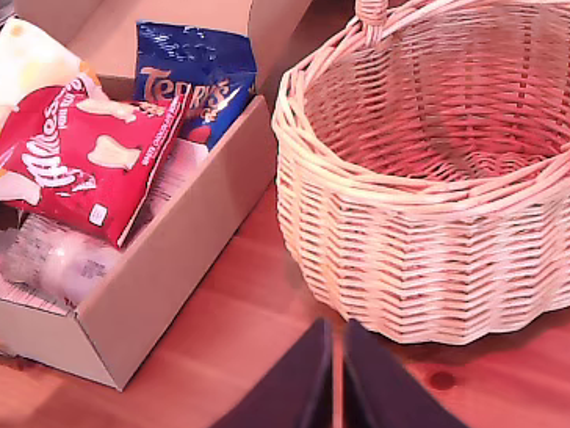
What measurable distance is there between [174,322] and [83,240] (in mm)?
76

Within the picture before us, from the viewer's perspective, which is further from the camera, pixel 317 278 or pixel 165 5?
pixel 165 5

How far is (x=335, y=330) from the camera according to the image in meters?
0.124

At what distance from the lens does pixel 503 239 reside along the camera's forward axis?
321 millimetres

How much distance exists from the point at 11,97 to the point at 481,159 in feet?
1.045

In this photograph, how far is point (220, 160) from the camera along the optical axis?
17.45 inches

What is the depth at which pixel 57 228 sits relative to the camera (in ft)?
1.519

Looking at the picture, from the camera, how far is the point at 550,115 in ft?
1.447

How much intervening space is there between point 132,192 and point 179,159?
0.046 meters

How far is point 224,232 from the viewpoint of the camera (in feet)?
1.524

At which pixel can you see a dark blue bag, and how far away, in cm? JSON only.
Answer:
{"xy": [193, 83], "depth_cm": 50.2}

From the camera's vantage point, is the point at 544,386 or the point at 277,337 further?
the point at 277,337

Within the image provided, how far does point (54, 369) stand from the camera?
0.435m

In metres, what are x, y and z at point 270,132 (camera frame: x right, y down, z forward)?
(-0.010, -0.057, 0.497)

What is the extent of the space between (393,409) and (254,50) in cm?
40.0

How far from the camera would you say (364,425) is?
0.099 metres

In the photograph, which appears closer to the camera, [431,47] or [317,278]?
[317,278]

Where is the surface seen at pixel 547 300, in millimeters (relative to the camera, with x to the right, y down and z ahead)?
(136, 45, 364)
